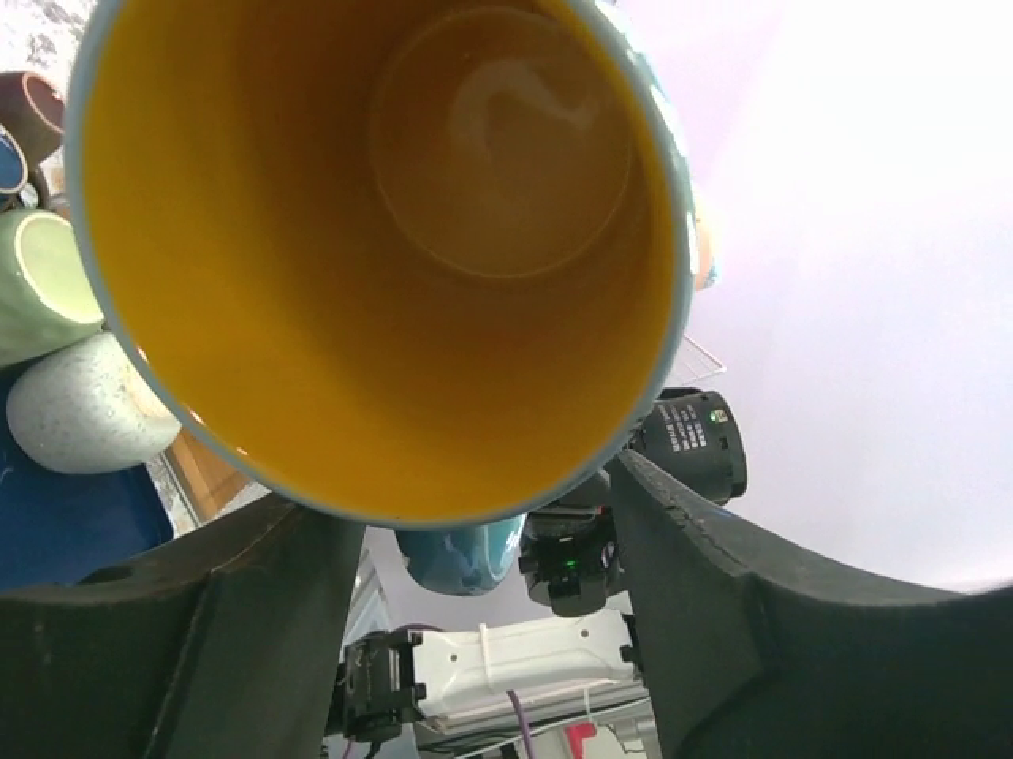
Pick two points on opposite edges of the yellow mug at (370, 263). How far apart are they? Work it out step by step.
Actual span ≈ 7.3 cm
Edge pixels: (86, 263), (695, 263)
Span in pixels = 695 − 86 = 609 px
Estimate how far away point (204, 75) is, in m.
0.088
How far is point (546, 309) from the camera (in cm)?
14.0
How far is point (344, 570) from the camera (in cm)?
12.7
